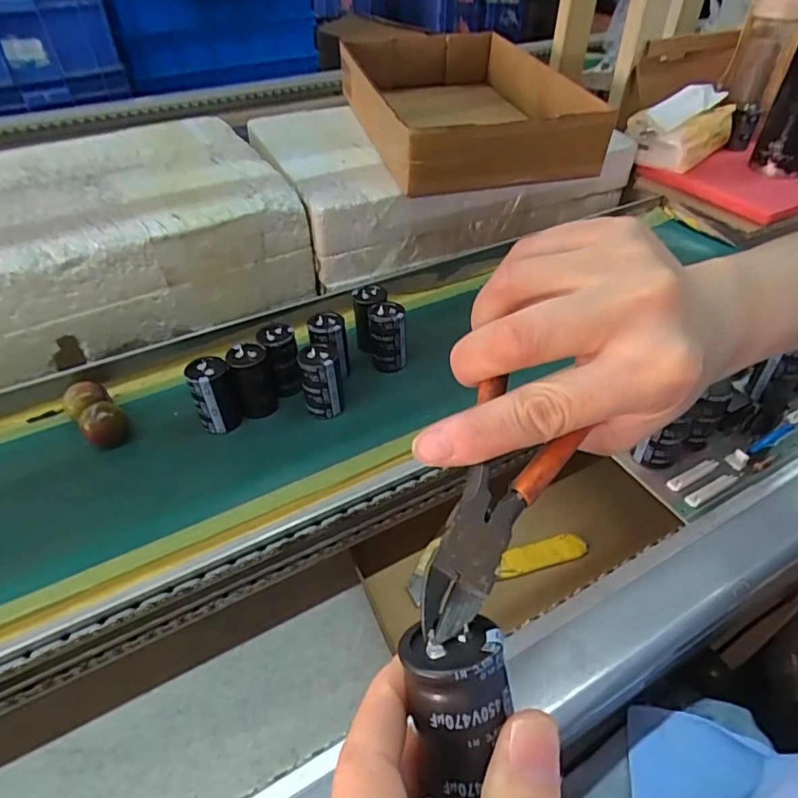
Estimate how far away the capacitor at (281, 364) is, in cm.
41.9
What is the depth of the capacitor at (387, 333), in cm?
44.2
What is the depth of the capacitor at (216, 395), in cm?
39.3
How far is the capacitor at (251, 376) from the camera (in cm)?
40.3
